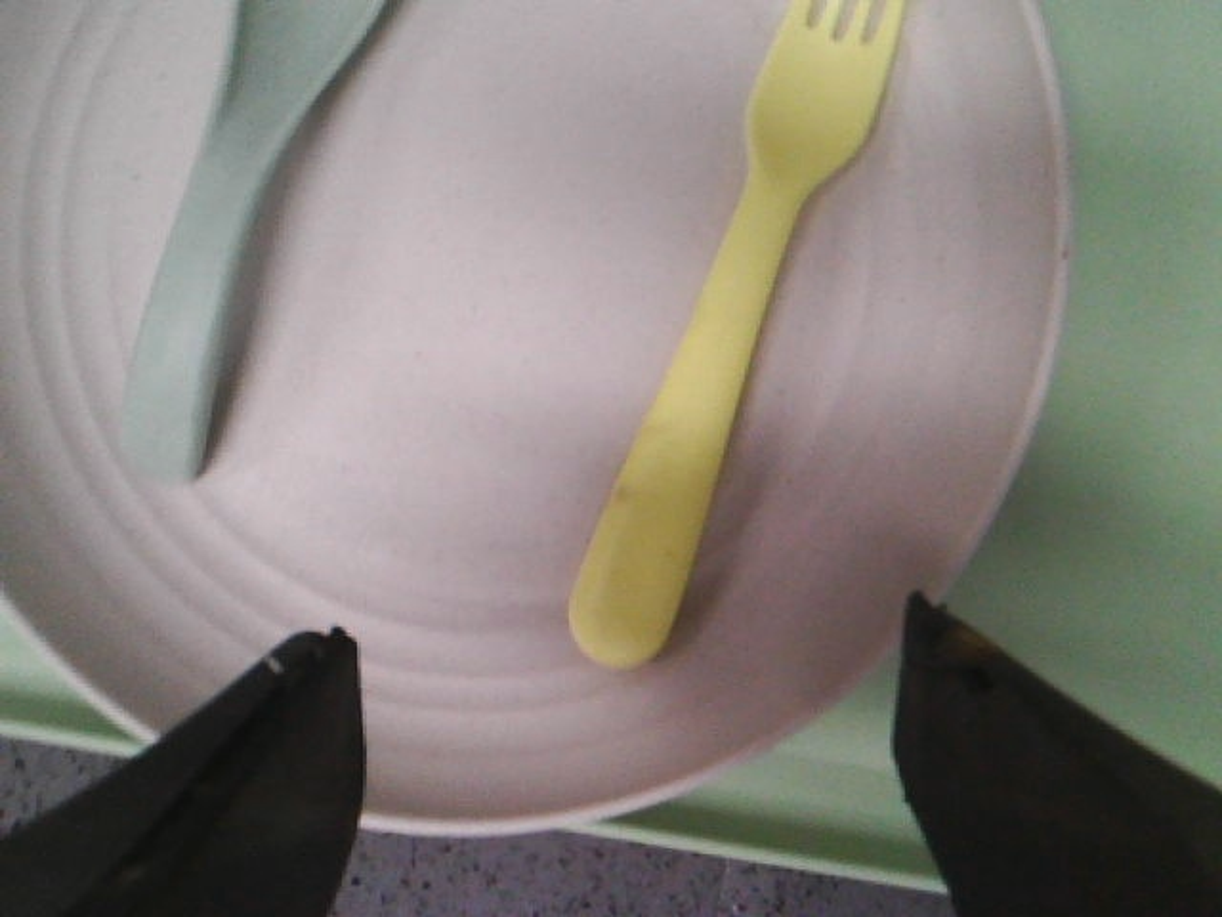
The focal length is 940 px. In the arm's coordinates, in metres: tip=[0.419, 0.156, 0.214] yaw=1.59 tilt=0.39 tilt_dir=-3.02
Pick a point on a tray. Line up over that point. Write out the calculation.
Tray: pixel (1093, 577)
Spot straight below the gripper: (641, 601)
Error right in the image ≈ 0.097 m
Error up in the image ≈ 0.001 m
Image right, in the arm's axes = (cos(yaw), sin(yaw)) = (cos(1.59), sin(1.59)) = (-0.019, 1.000)
Image up, in the arm's axes = (-sin(yaw), cos(yaw)) = (-1.000, -0.019)
Move = error right * image right + error up * image up = 0.097 * (-0.019, 1.000) + 0.001 * (-1.000, -0.019) = (-0.003, 0.097) m
Goal = tip + move = (0.419, 0.156) + (-0.003, 0.097) = (0.416, 0.253) m
Length of the move = sqrt((-0.003)^2 + 0.097^2) = 0.097 m
Lined up before the move (within 0.02 m)? 0.097 >= 0.02, so no
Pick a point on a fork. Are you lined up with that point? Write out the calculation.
Fork: pixel (816, 96)
Spot straight below the gripper: (641, 601)
Error right in the image ≈ 0.038 m
Error up in the image ≈ 0.103 m
Image right, in the arm's axes = (cos(yaw), sin(yaw)) = (cos(1.59), sin(1.59)) = (-0.019, 1.000)
Image up, in the arm's axes = (-sin(yaw), cos(yaw)) = (-1.000, -0.019)
Move = error right * image right + error up * image up = 0.038 * (-0.019, 1.000) + 0.103 * (-1.000, -0.019) = (-0.104, 0.036) m
Goal = tip + move = (0.419, 0.156) + (-0.104, 0.036) = (0.315, 0.192) m
Length of the move = sqrt((-0.104)^2 + 0.036^2) = 0.110 m
Lined up (within 0.02 m)? 0.110 >= 0.02, so no
